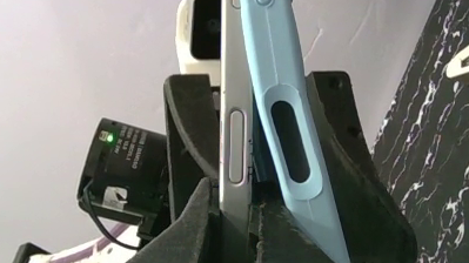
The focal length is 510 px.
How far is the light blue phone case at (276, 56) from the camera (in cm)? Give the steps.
Real span: about 1.2 cm
Edges: (248, 61), (300, 52)
Span in the image = sqrt((300 - 248)^2 + (61 - 52)^2) = 53 px
Depth = focal length * real span / span in the image = 510 * 1.2 / 53 = 11.5 cm
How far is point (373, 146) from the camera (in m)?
0.819
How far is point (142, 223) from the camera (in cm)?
33.4
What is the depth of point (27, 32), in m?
0.707
